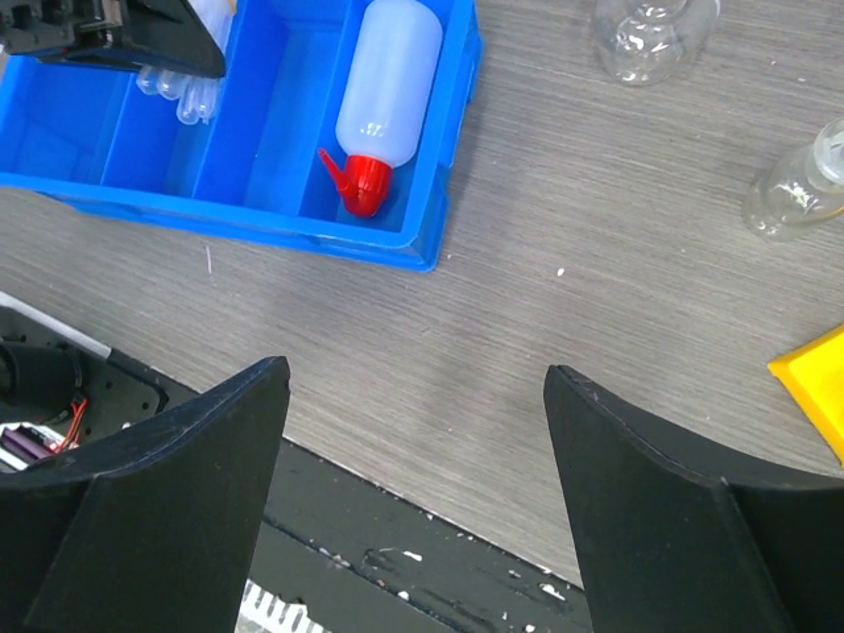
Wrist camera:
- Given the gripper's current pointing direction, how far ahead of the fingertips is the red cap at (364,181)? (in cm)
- Approx. 21 cm.
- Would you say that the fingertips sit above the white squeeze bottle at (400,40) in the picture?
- No.
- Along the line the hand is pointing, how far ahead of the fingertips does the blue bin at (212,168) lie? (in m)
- That'd be 0.24 m.
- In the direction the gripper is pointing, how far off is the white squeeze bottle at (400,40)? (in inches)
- The white squeeze bottle at (400,40) is 11 in ahead.
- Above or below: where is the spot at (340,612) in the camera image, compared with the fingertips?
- In the camera image, the spot at (340,612) is below the fingertips.
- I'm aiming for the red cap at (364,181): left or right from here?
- For the red cap at (364,181), it's left.
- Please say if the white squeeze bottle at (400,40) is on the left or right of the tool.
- From what I can see, left.
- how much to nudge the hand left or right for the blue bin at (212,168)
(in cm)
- 15 cm to the left to line up with the blue bin at (212,168).
